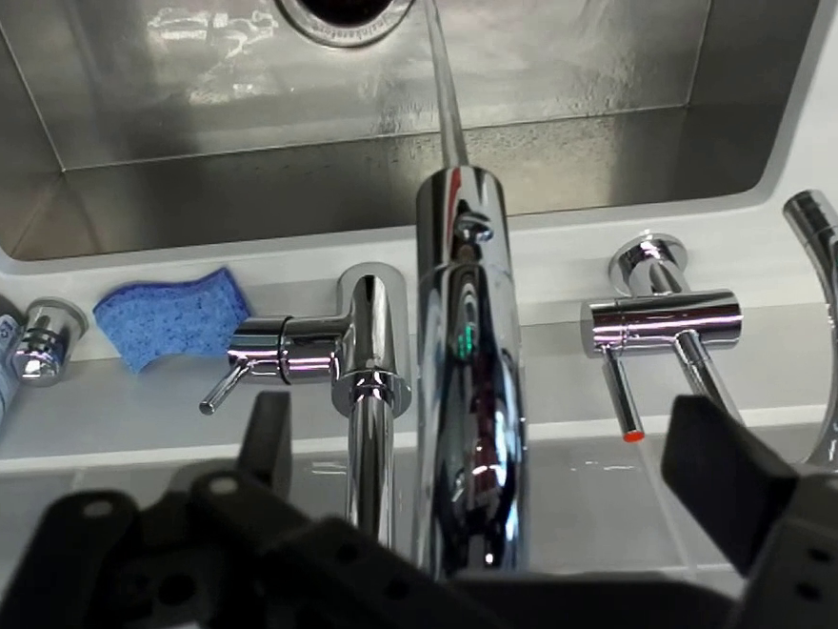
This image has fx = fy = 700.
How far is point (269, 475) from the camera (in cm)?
12.5
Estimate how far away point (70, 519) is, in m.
0.10
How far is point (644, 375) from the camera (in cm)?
48.6
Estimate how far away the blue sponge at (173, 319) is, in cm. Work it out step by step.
True size ≈ 11.1 cm
Endpoints: (105, 333), (246, 305)
Apparent size = √((246 − 105)² + (333 − 305)²) = 144 px
Depth = focal length × true size ÷ apparent size = 700 × 11.1 ÷ 144 = 54.0 cm
